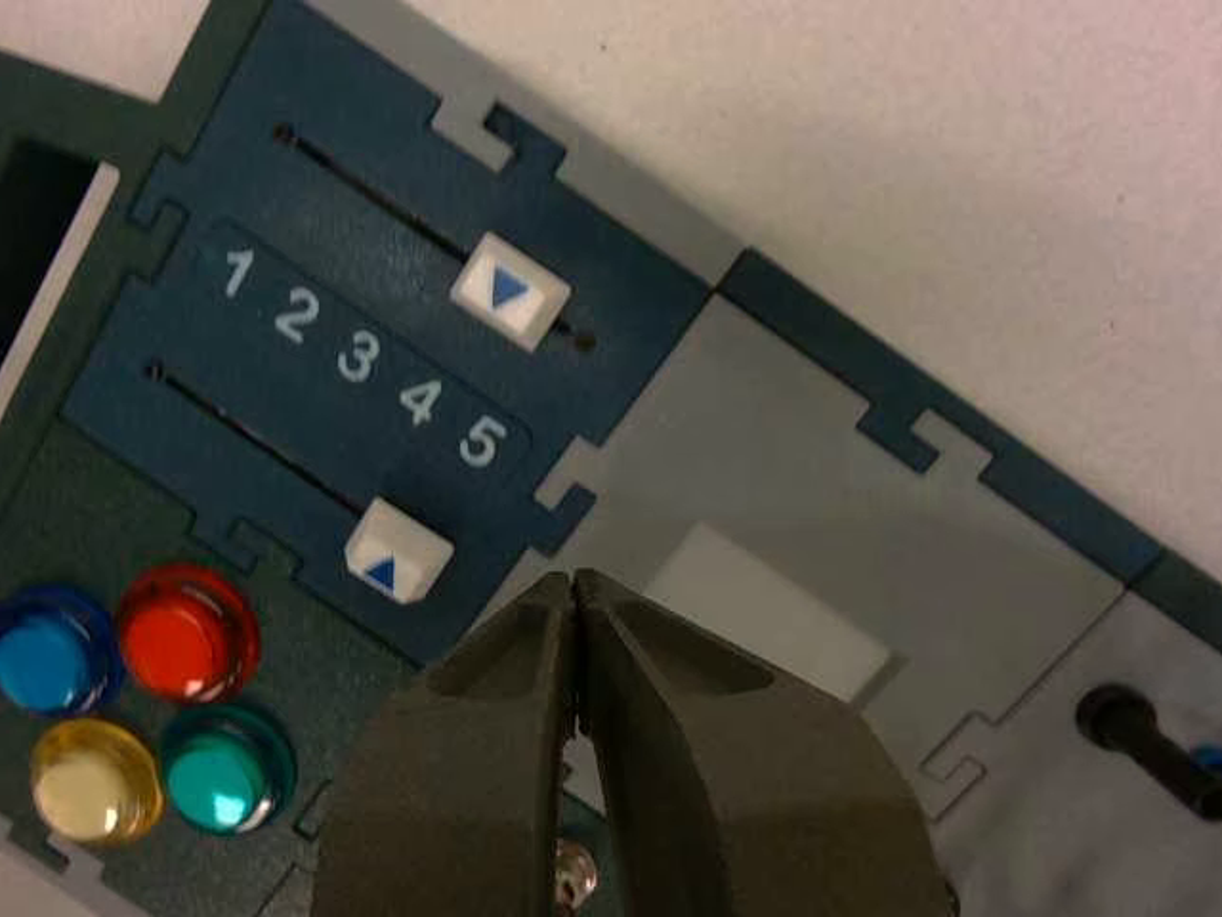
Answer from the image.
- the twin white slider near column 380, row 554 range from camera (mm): 153
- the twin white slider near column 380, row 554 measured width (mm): 19
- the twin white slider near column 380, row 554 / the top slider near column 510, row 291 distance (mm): 55
